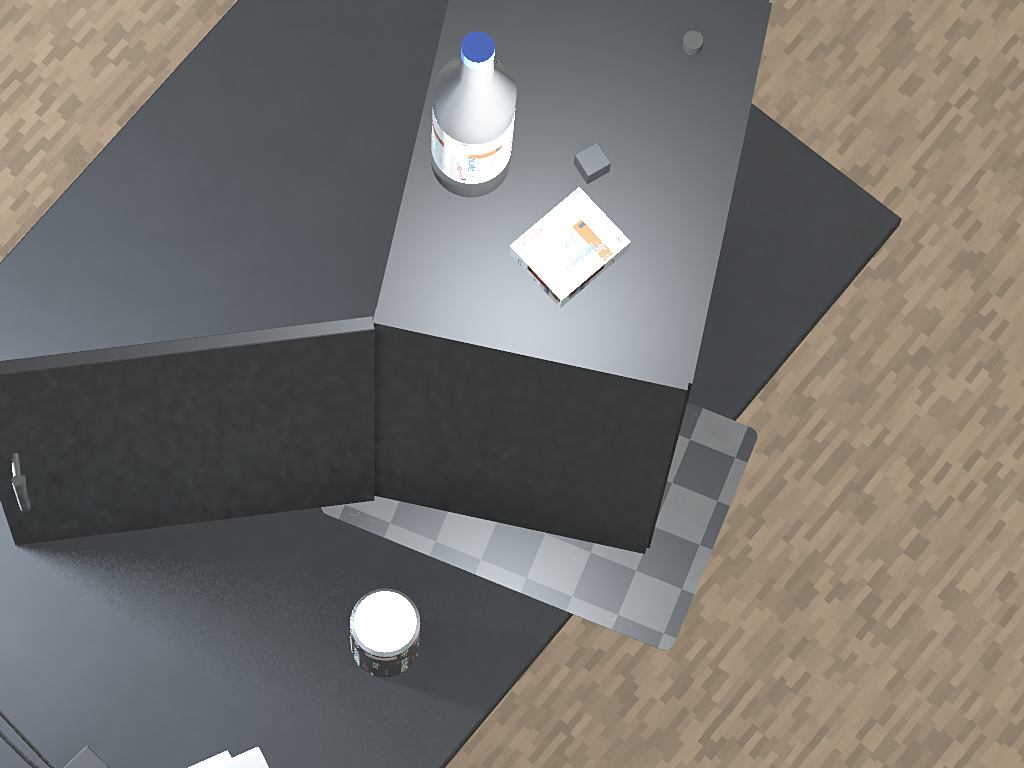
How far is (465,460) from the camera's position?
4346 mm

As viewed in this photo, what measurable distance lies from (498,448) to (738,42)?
51.5 centimetres

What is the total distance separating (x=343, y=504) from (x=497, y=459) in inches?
11.73

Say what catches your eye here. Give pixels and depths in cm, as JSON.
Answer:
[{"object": "cube", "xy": [592, 163], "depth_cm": 397.7}, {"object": "box", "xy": [569, 247], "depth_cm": 395.2}]

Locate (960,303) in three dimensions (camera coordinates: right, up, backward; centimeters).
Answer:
(60.2, 10.8, -561.6)

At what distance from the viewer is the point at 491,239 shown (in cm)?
397.9

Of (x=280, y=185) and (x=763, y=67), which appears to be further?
(x=763, y=67)

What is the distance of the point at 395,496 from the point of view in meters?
4.546

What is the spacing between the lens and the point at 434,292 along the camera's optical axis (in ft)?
12.999

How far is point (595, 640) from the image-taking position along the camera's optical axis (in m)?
5.469

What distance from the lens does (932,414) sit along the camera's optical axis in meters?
5.570

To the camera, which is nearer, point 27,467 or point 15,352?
point 27,467

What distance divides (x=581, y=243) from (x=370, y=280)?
71.6 cm

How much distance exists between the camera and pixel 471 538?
4.553 meters

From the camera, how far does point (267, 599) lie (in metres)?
4.528

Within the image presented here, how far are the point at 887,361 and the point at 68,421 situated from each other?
1.757m

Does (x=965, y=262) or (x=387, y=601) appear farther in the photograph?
(x=965, y=262)

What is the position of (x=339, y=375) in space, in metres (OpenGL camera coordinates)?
(-0.168, 0.008, -4.080)
